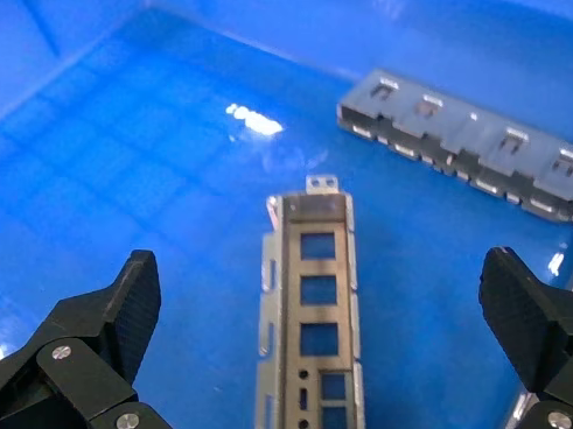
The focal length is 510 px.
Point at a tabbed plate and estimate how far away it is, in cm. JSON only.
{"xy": [470, 146], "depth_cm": 20.1}
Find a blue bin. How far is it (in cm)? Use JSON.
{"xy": [494, 13], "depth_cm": 18.9}
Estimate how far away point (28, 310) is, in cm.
20.6
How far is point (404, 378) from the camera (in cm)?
17.7
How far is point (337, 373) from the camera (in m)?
0.16
